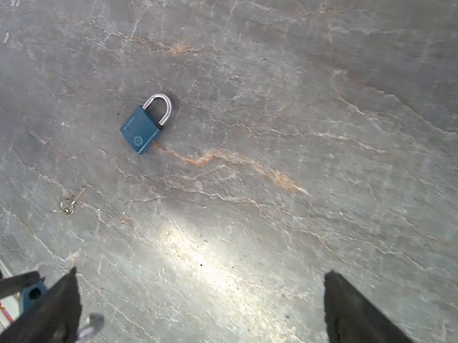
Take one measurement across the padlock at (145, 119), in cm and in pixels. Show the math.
Real size: about 3.7 cm
Edge pixels: (135, 110), (161, 132)
Size in pixels = sqrt((161 - 135)^2 + (132 - 110)^2) = 34 px
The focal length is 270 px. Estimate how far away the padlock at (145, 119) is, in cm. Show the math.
Depth = focal length * real size / size in pixels = 270 * 3.7 / 34 = 29.4 cm
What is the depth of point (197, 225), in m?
0.277
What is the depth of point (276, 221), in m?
0.251
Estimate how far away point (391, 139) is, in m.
0.224
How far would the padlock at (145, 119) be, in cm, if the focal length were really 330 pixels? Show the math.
Depth = focal length * real size / size in pixels = 330 * 3.7 / 34 = 35.9 cm
